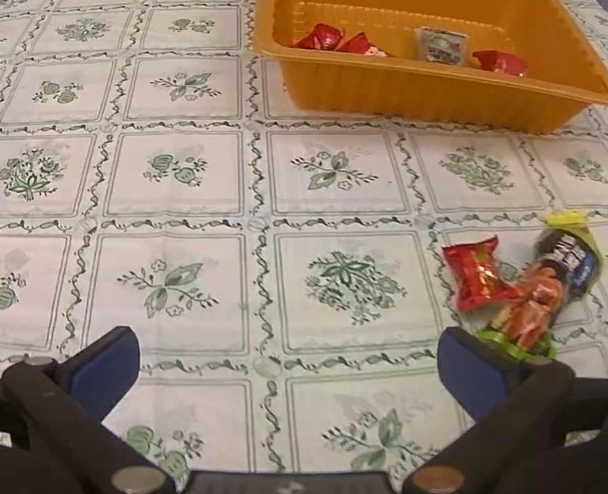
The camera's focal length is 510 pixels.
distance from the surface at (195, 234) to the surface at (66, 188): 9.1cm
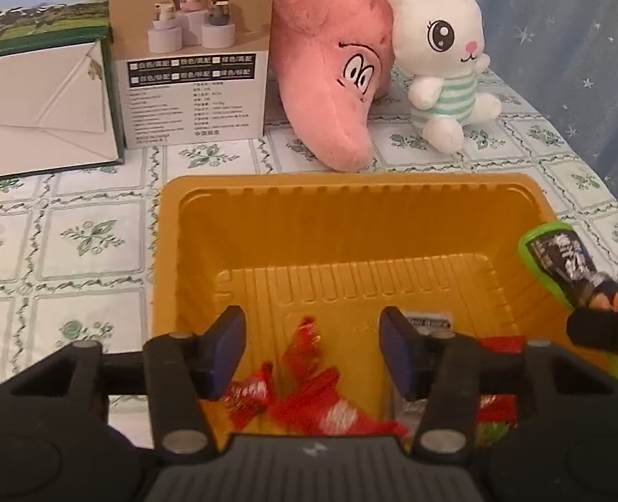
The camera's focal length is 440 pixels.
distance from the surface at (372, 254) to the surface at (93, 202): 22.6cm
